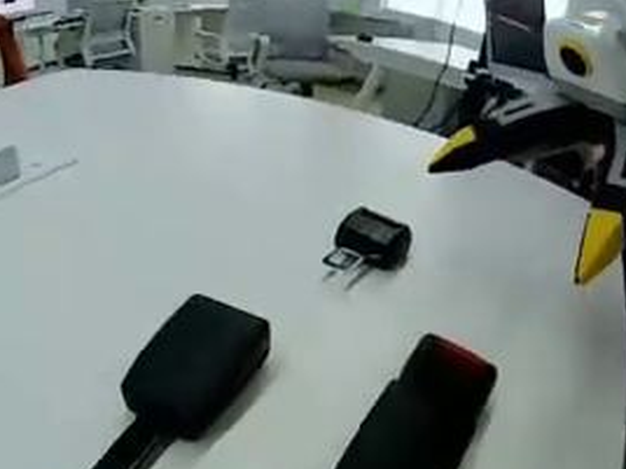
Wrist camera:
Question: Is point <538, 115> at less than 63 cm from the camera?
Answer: Yes

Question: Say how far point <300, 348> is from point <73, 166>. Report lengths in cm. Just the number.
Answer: 34.8

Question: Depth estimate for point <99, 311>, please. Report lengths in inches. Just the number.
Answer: 11.2

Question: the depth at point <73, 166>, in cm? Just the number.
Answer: 48.5

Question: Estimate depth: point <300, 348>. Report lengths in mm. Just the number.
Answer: 283

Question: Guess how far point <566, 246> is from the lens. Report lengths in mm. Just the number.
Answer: 512

